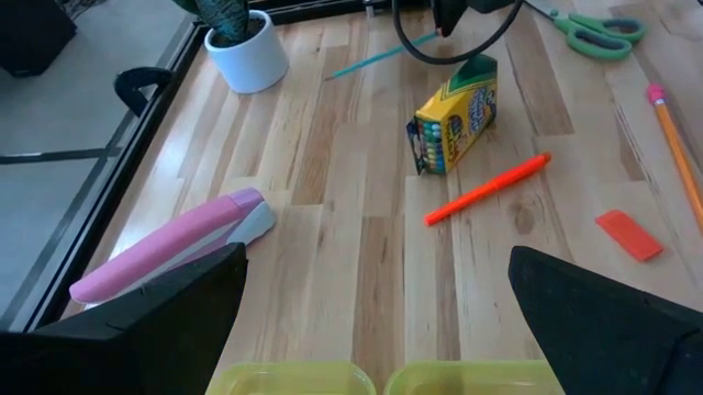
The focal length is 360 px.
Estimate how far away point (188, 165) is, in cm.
47.9
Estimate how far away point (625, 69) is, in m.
0.415
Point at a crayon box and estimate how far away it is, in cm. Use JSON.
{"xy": [453, 115], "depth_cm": 33.7}
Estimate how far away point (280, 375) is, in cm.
30.3
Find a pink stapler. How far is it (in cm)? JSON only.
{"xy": [165, 247], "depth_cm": 31.5}
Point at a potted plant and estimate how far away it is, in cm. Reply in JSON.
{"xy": [243, 44], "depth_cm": 48.2}
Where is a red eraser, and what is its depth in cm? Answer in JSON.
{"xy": [629, 233], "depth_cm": 30.8}
